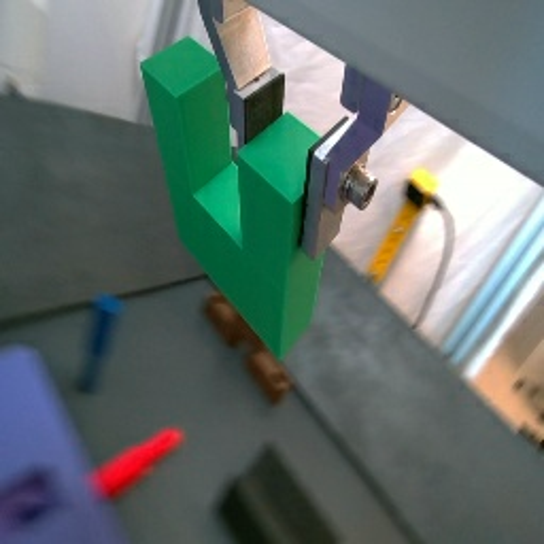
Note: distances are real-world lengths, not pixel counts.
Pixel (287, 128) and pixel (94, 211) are 414mm apart.
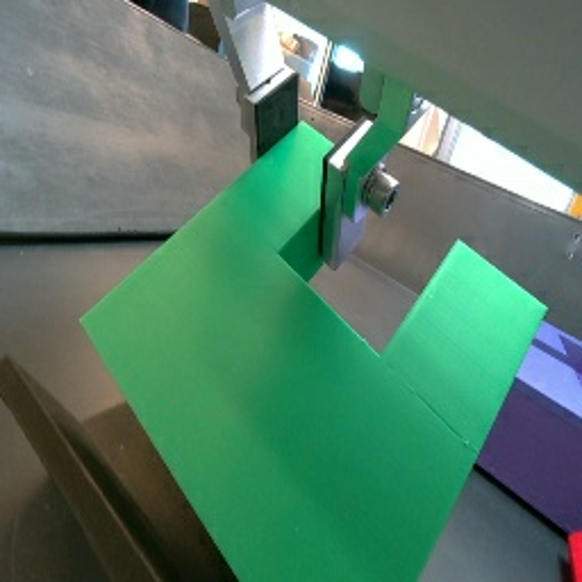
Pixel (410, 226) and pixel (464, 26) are 507mm apart.
